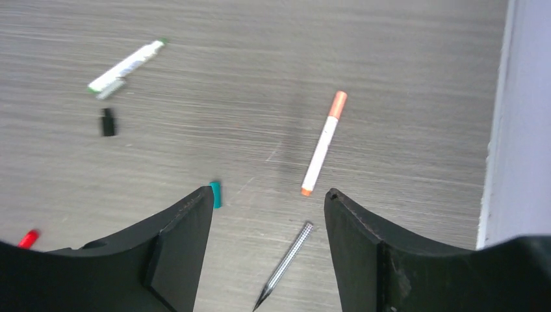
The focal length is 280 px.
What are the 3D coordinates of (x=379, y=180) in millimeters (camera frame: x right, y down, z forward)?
(122, 24, 317)

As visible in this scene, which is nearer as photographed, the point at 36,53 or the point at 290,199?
the point at 290,199

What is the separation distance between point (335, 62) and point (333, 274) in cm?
24.4

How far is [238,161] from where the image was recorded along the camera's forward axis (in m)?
0.330

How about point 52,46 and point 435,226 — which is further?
point 52,46

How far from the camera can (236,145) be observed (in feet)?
1.083

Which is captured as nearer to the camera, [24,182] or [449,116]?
[449,116]

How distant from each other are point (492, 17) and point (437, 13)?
0.194ft

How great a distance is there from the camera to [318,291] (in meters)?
0.319

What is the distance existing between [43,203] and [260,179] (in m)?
0.274

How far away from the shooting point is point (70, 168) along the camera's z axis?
1.134 feet

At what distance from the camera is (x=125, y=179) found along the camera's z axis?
0.340m

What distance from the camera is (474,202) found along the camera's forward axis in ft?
1.013

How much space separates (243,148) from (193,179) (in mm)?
70

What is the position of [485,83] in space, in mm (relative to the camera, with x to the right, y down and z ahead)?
(239, -85, 311)

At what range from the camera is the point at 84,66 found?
348mm

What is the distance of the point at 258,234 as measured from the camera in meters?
0.326
